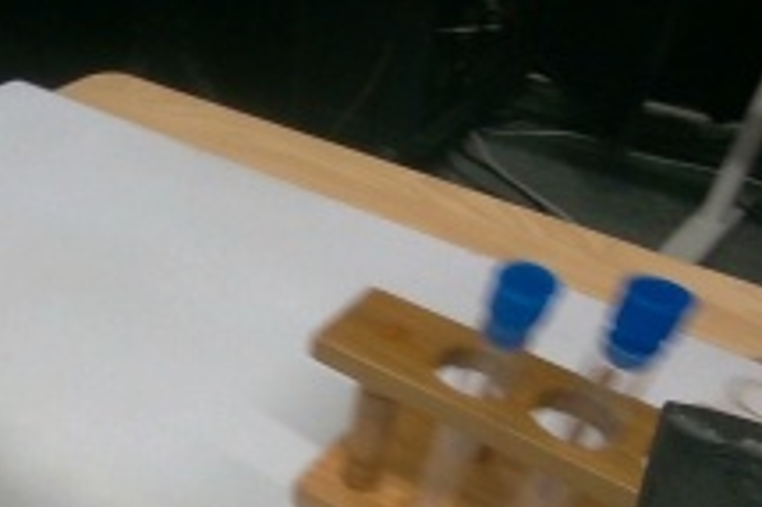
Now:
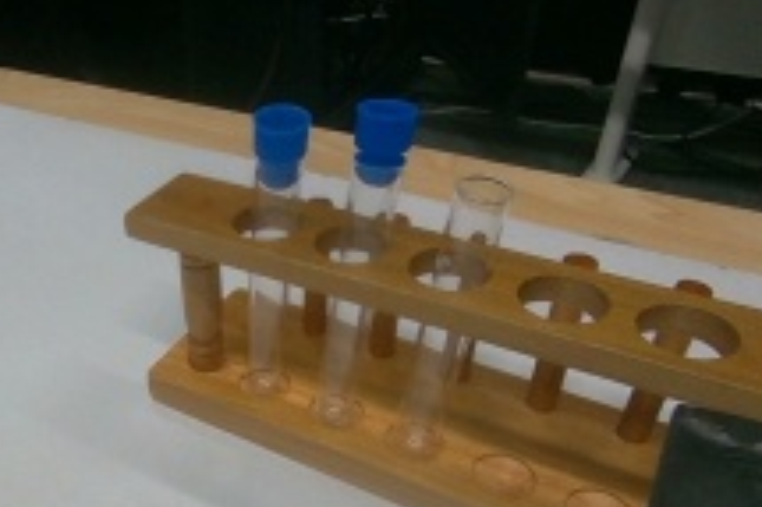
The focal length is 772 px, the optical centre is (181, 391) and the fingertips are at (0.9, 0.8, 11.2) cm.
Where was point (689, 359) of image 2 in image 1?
out of view
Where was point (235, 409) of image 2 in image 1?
out of view
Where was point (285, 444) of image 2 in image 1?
out of view
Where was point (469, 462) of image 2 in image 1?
out of view
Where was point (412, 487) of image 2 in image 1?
out of view
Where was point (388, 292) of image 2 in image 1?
[612, 486]
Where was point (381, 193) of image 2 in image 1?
[626, 377]
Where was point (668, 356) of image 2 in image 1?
out of view
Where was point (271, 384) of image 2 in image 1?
out of view
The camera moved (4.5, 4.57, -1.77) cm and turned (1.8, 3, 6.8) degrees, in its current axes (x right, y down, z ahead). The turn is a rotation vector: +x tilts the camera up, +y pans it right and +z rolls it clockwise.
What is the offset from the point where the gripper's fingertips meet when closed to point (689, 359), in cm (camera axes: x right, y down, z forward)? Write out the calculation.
In image 1: out of view, so can't triangulate
Depth ≈ 18.1 cm
Right of the camera = (x − centre x) × depth ÷ focal length = (689 − 181) × 18.1 ÷ 772 = 11.9 cm
Down from the camera = (y − centre y) × depth ÷ focal length = (359 − 391) × 18.1 ÷ 772 = -0.8 cm
From the fingertips = (right, down, depth) − fingertips = (11.9, -0.8, 18.1) − (0.9, 0.8, 11.2) = (11.0, -1.6, 6.9) cm
Is that point where the fingertips would close? no
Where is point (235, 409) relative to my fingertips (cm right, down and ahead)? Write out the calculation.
In image 1: out of view, so can't triangulate
Depth ≈ 28.7 cm
Right of the camera = (x − centre x) × depth ÷ focal length = (235 − 181) × 28.7 ÷ 772 = 2.0 cm
Down from the camera = (y − centre y) × depth ÷ focal length = (409 − 391) × 28.7 ÷ 772 = 0.7 cm
From the fingertips = (right, down, depth) − fingertips = (2.0, 0.7, 28.7) − (0.9, 0.8, 11.2) = (1.1, -0.1, 17.5) cm
Is that point where the fingertips would close? no
